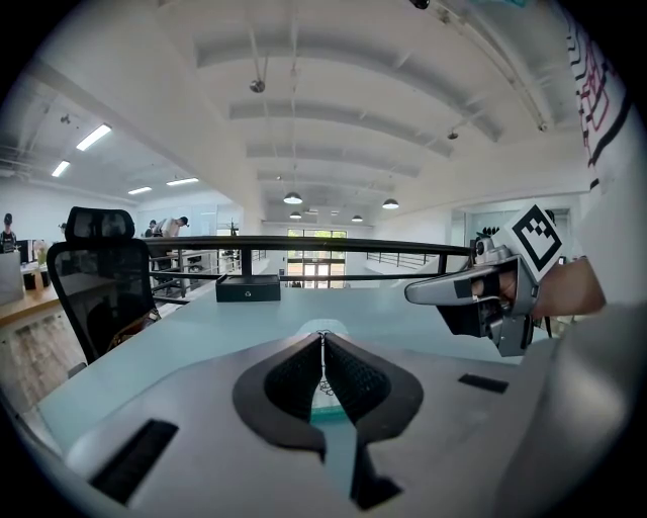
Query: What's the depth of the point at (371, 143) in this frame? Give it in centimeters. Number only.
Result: 335.1
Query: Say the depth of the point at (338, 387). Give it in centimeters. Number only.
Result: 8.2
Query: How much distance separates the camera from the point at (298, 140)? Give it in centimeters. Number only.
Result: 331.7
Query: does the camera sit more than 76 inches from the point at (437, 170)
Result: yes
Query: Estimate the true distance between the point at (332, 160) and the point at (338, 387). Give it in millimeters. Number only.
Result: 4909
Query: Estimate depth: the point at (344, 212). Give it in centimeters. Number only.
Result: 630.9
